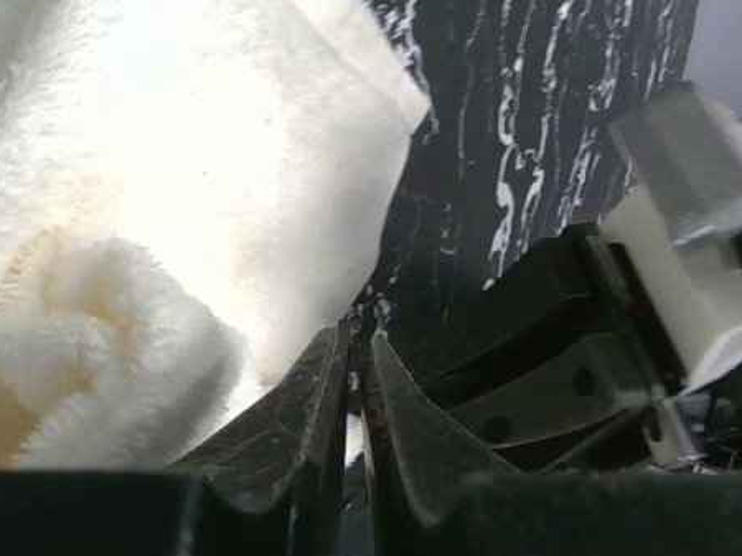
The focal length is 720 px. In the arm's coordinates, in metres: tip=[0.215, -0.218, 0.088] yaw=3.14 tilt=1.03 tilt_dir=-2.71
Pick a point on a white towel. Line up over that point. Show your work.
White towel: pixel (104, 258)
Spot straight below the gripper: (151, 266)
Error right in the picture ≈ -0.020 m
Error up in the picture ≈ 0.015 m
Picture right, in the arm's axes = (cos(yaw), sin(yaw)) = (cos(3.14), sin(3.14)) = (-1.000, 0.002)
Picture up, in the arm's axes = (-sin(yaw), cos(yaw)) = (-0.002, -1.000)
Move = error right * picture right + error up * picture up = -0.020 * (-1.000, 0.002) + 0.015 * (-0.002, -1.000) = (0.020, -0.015) m
New position = tip + move = (0.215, -0.218) + (0.020, -0.015) = (0.235, -0.233) m
Distance to move = sqrt(0.020^2 + (-0.015)^2) = 0.025 m
Lined up before the move (within 0.02 m)? 0.025 >= 0.02, so no
